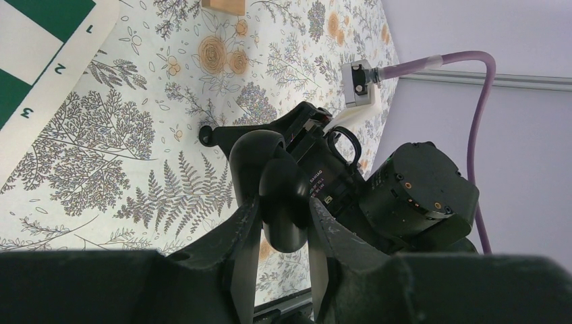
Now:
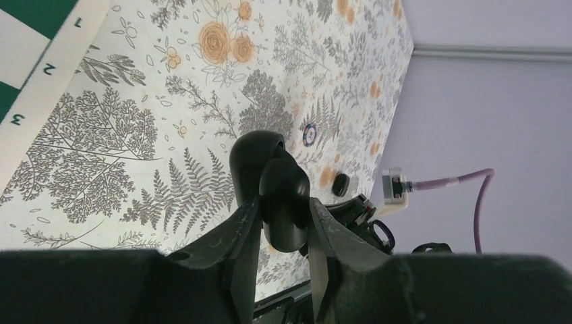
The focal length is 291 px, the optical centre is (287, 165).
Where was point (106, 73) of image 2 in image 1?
[111, 76]
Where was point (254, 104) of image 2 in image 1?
[247, 114]
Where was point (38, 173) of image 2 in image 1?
[40, 165]
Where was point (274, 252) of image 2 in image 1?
[265, 258]
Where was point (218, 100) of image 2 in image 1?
[214, 108]
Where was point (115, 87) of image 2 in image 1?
[118, 89]
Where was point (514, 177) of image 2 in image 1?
[496, 196]
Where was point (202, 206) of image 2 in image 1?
[193, 209]
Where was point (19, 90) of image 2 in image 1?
[31, 86]
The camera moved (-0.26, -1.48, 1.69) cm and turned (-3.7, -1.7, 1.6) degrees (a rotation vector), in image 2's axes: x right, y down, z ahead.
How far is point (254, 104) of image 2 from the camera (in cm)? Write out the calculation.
In image 1: (247, 114)
Lens distortion: small
Corrected for the turn = (247, 114) rotated by (3.7, 1.7, -1.6) degrees = (254, 96)
Shift in y = 96 - 104 = -8 px, too small to triangulate
Depth ≈ 36.2 cm
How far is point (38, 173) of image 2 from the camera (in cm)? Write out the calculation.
In image 1: (40, 165)
Lens distortion: small
Corrected for the turn = (40, 165) rotated by (3.7, 1.7, -1.6) degrees = (54, 153)
Shift in y = 153 - 173 = -20 px
Pixels from centre = 153 - 165 = -12 px
Depth = (focal length · move down - pixels from centre · move ahead) / shift = (291 · (-1.48) - (-12) · 1.69) / (-20) = (-430.68 - (-20.28)) / (-20) = -410.4 / (-20) = 20.5 cm
